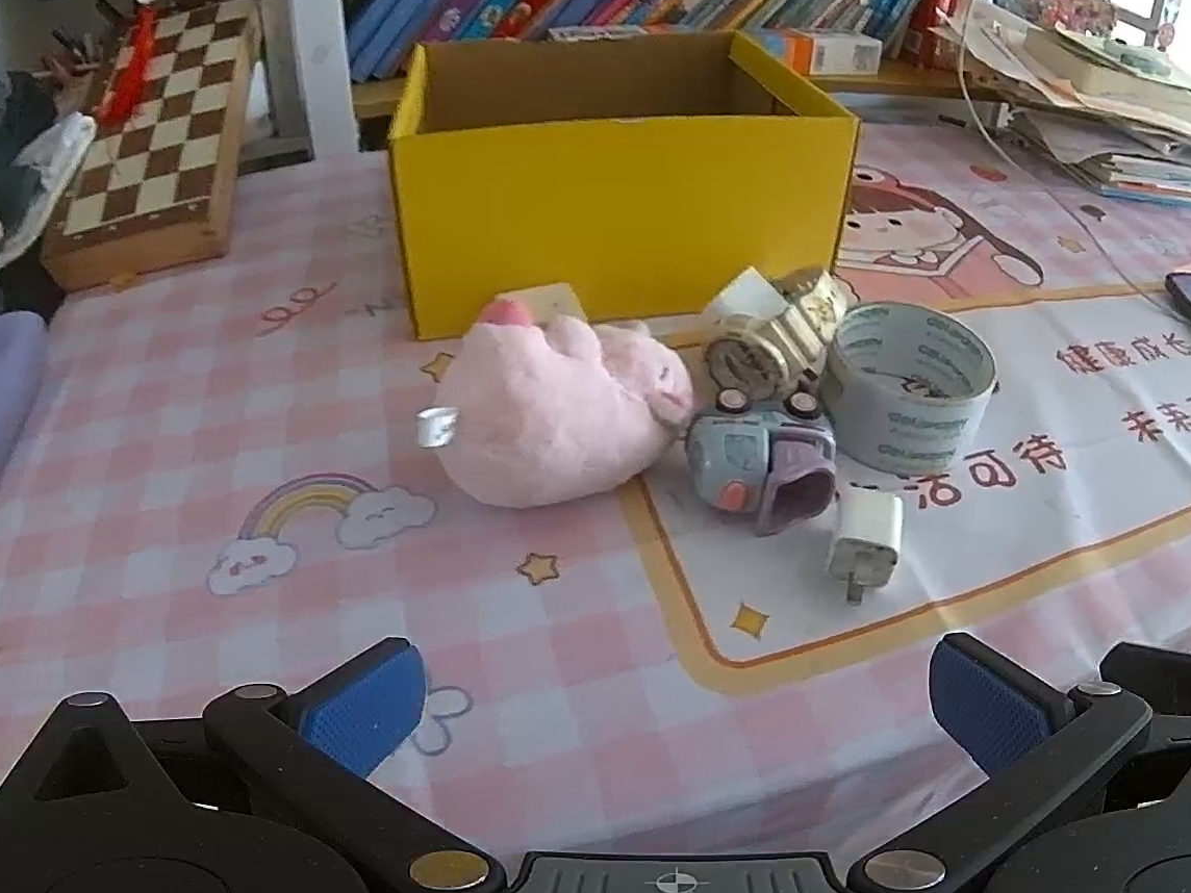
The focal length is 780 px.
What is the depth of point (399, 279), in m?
0.447
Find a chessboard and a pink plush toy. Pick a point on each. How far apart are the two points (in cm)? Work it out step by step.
Chessboard: pixel (148, 204), depth ≈ 42.3 cm
Pink plush toy: pixel (564, 410), depth ≈ 27.7 cm
Difference across the image ≈ 36.0 cm
Depth difference = 42.3 − 27.7 = 14.6 cm
Distance = √(difference across the image² + depth difference²) = √(36.0² + 14.6²) = 38.8 cm
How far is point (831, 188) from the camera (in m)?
0.391
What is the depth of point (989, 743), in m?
0.109
